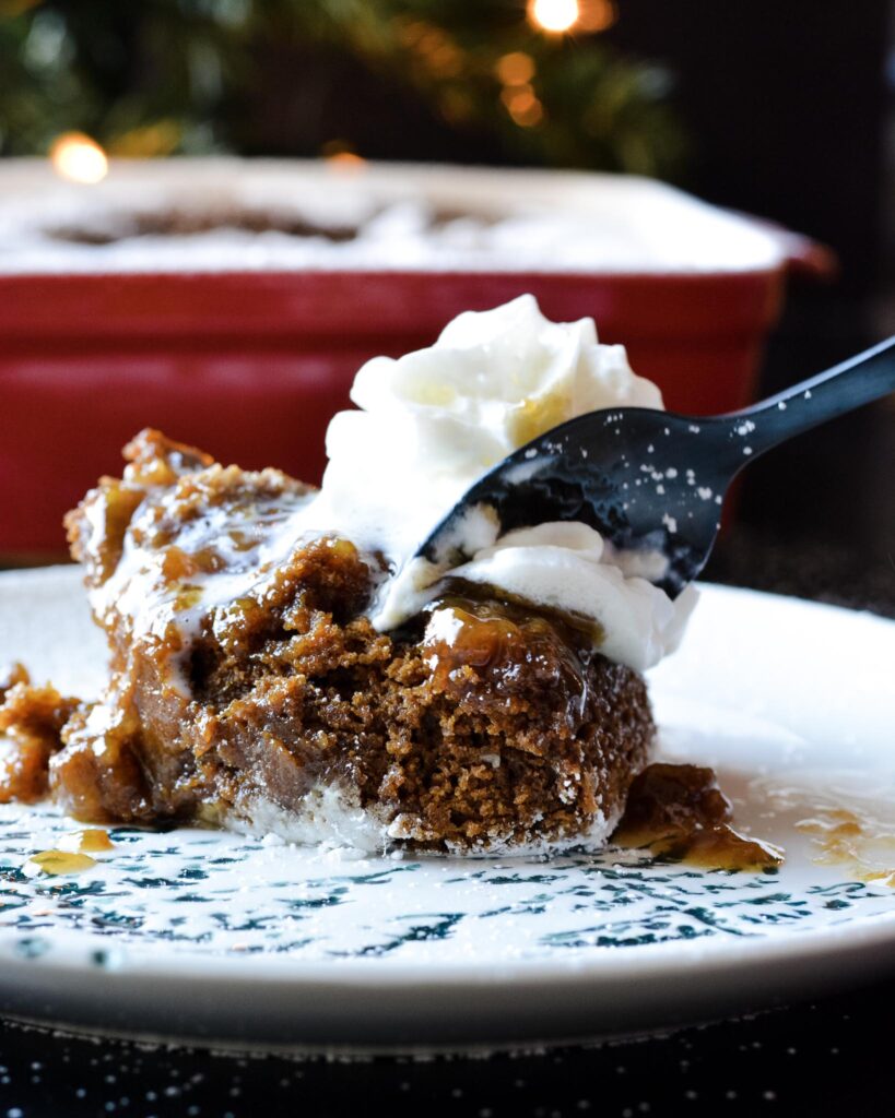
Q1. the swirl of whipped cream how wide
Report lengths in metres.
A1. Edge to edge, the swirl of whipped cream spans 0.048 m.

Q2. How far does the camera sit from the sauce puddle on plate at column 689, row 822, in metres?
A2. From the look of it, the sauce puddle on plate at column 689, row 822 is 0.317 m from the camera.

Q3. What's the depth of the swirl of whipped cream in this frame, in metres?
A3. The swirl of whipped cream lies at roughly 0.323 m from the camera.

